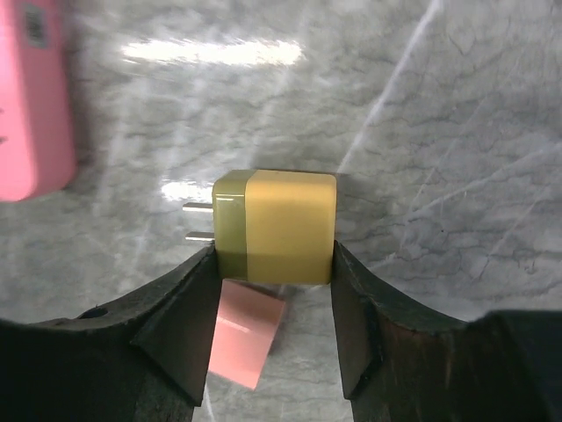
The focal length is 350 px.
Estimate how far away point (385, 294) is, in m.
0.091
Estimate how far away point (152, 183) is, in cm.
17.0
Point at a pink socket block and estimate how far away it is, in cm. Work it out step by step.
Pixel: (248, 318)
Edge pixels: (224, 377), (255, 291)
Size in pixels = √((255 - 224)² + (377 - 291)²) = 91 px
Physical size ≈ 4.3 cm
Depth = focal length · physical size / size in pixels = 350 · 4.3 / 91 = 16.5 cm
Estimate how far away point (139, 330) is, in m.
0.070
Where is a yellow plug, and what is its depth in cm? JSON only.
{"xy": [274, 217], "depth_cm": 12.9}
